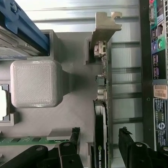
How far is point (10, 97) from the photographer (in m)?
0.223

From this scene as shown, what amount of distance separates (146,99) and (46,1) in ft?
0.697

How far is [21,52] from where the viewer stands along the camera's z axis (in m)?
0.177

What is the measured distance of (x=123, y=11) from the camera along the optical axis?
230 millimetres

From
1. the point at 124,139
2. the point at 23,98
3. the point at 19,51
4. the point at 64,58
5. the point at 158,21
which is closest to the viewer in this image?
the point at 23,98

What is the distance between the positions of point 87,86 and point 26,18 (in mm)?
130

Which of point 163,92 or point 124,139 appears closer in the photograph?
point 124,139

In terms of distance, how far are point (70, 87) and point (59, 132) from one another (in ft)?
0.227

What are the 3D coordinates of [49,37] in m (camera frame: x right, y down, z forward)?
(-0.043, -0.058, 0.191)

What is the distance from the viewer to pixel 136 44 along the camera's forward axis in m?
0.230

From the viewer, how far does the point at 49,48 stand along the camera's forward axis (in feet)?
0.631

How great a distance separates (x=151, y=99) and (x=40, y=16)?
0.688 feet

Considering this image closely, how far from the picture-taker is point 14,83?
9.0cm

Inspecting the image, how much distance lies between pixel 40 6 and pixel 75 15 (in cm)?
5.5

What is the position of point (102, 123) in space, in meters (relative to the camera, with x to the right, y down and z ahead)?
(0.019, 0.041, 0.152)

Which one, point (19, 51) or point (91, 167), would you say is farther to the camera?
point (91, 167)

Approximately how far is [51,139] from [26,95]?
13.8 cm

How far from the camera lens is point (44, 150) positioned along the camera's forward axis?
0.320 feet

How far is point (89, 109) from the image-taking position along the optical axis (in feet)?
0.754

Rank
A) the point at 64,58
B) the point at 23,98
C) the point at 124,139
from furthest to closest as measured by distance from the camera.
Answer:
the point at 64,58 > the point at 124,139 > the point at 23,98

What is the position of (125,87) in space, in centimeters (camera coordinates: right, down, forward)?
(6.5, 0.6, 23.3)

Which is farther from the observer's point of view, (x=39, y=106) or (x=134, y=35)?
(x=134, y=35)

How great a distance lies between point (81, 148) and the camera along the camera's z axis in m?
0.231
